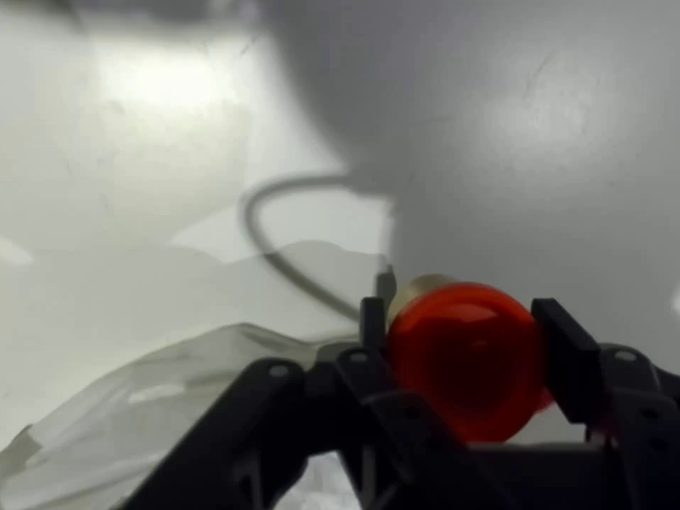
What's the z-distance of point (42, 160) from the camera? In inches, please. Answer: 9.6
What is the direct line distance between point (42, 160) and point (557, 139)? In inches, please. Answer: 9.4
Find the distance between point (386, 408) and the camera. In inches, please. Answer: 3.8
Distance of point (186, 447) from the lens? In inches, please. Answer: 3.7
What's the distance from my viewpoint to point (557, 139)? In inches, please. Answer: 9.7
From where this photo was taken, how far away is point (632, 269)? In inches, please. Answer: 10.3
